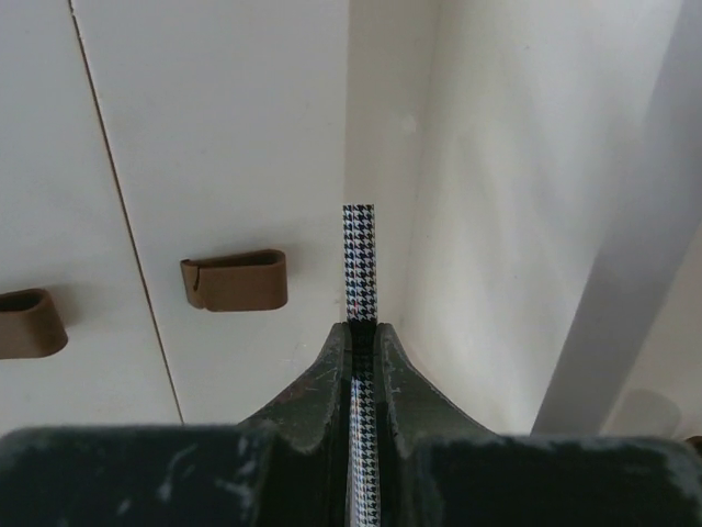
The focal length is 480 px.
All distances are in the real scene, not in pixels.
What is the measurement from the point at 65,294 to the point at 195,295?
41mm

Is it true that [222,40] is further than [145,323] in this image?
No

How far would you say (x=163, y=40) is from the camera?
5.22 inches

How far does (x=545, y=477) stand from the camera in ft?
0.102

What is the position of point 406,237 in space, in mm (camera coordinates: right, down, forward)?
(33, -15, 278)

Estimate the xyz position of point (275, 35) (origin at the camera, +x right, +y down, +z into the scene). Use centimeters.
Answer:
(-2.2, -6.8, 14.3)

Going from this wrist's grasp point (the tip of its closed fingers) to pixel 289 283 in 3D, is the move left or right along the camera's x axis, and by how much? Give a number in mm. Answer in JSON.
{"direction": "left", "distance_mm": 31}

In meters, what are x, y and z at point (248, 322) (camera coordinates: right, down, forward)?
(-0.043, 0.025, 0.202)

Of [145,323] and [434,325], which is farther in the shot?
[434,325]

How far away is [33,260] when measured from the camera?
151 mm

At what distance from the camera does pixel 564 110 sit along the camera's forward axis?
0.159 m

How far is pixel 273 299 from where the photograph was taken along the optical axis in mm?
183

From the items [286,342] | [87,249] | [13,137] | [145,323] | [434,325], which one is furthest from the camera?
[434,325]

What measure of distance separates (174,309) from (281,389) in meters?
0.075

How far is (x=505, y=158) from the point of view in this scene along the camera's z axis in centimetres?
19.2

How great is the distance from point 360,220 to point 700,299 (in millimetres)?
105

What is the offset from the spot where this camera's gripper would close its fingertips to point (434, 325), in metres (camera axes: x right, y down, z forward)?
(0.044, 0.015, 0.126)

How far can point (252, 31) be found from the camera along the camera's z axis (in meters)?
0.140

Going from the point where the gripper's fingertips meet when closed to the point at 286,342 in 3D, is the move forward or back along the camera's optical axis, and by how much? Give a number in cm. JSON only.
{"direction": "forward", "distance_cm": 6.8}

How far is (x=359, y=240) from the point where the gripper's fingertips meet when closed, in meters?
0.029

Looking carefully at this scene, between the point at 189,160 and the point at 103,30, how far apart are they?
0.041m

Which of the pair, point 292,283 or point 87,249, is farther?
point 292,283

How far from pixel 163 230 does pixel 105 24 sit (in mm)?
63

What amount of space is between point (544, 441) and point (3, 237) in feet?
0.530

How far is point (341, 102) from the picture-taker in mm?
163

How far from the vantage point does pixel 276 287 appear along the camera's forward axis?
0.181m

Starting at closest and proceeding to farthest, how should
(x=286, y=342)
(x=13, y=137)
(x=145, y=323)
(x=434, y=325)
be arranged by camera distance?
(x=13, y=137)
(x=145, y=323)
(x=286, y=342)
(x=434, y=325)
